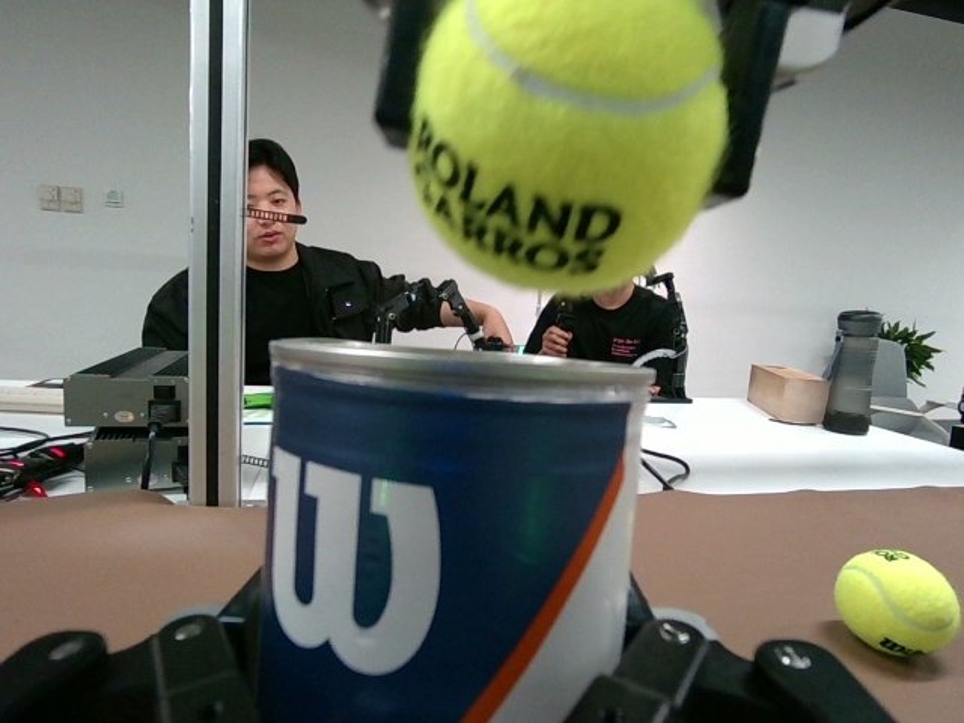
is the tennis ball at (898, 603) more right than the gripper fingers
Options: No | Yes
Yes
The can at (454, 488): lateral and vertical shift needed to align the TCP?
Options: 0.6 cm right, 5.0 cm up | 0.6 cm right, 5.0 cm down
0.6 cm right, 5.0 cm up
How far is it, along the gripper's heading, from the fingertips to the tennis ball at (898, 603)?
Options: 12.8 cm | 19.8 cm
19.8 cm
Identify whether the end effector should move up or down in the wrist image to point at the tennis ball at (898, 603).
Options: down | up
down
